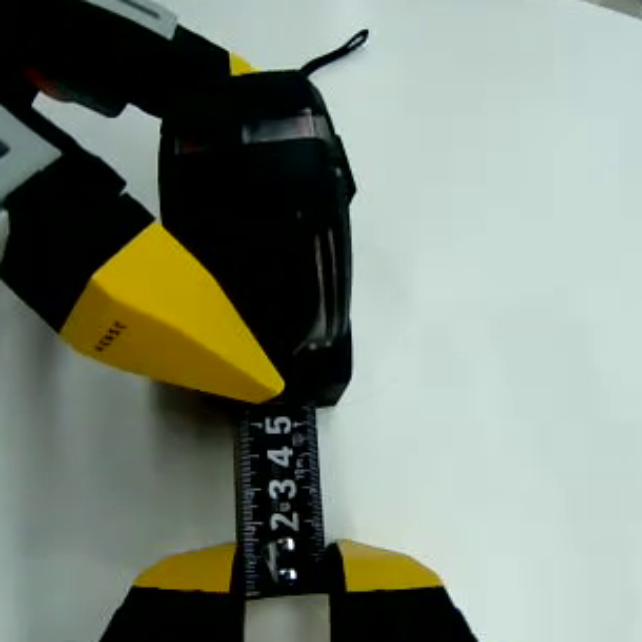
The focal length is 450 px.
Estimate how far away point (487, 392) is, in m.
0.144
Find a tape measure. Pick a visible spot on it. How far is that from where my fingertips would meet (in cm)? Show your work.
Where the fingertips would meet: at (305, 539), depth ≈ 12.5 cm
Tape measure: at (281, 531), depth ≈ 11.2 cm
Ahead = object depth - fingertip depth = 11.2 - 12.5 = -1.3 cm
Right of the fingertips ≈ -0.7 cm
Down from the fingertips ≈ -0.9 cm
Total distance = sqrt(ahead^2 + right^2 + down^2) = sqrt((-1.3)^2 + (-0.7)^2 + (-0.9)^2) = 1.7 cm
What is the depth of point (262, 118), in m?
0.093
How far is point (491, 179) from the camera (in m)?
0.190
